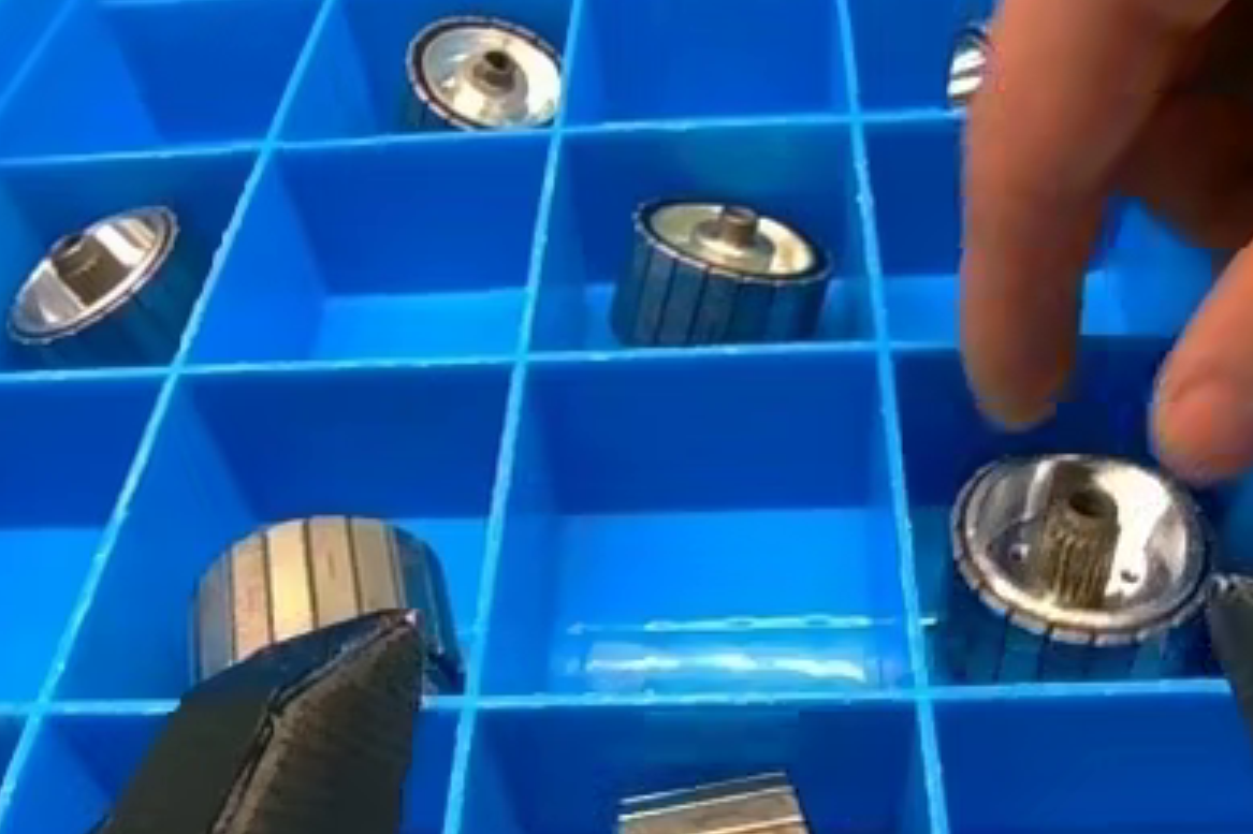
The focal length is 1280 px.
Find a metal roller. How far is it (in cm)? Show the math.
Location: (304, 574)
Endpoints: (197, 593), (447, 606)
Apparent size = √((447 - 197)² + (606 - 593)²) = 250 px
Actual size ≈ 3.3 cm
Depth = focal length · actual size / apparent size = 1280 · 3.3 / 250 = 16.9 cm
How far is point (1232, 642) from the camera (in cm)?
10.2
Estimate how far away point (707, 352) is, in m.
0.19
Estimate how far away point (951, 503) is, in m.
0.21
